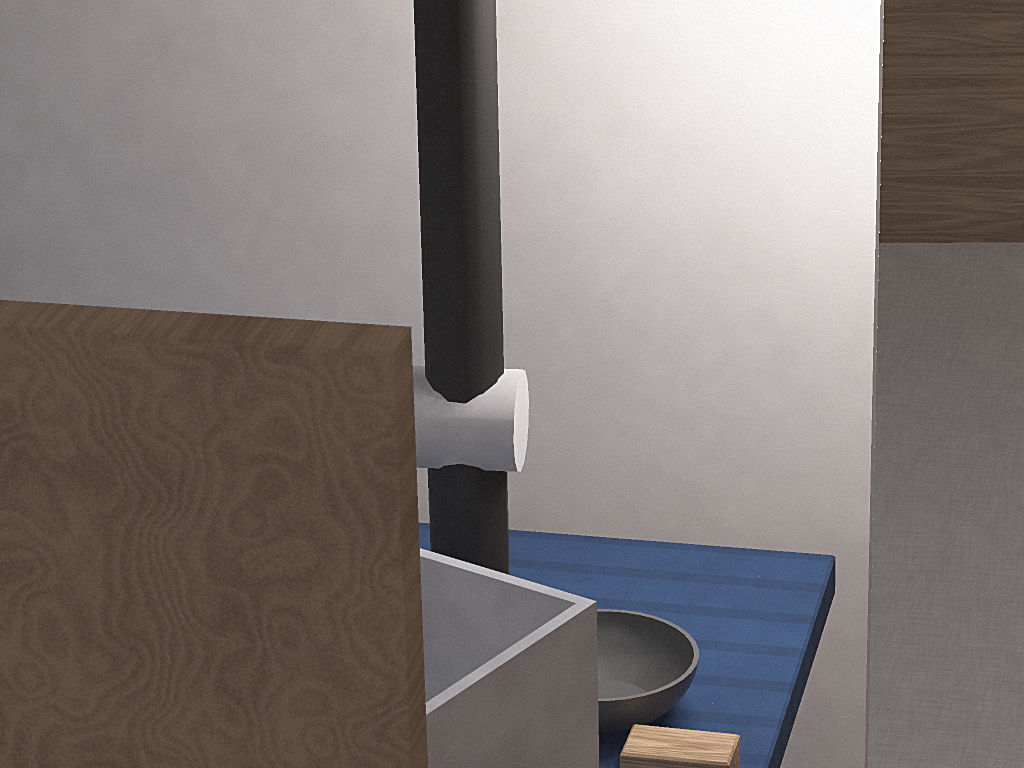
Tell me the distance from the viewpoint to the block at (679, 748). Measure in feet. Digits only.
6.1
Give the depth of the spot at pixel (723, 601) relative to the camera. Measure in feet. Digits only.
6.9
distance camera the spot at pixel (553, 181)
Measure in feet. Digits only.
7.2
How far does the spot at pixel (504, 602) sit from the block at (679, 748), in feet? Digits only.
0.9
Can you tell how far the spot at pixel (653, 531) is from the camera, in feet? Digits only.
7.5
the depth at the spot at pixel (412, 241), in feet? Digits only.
7.3
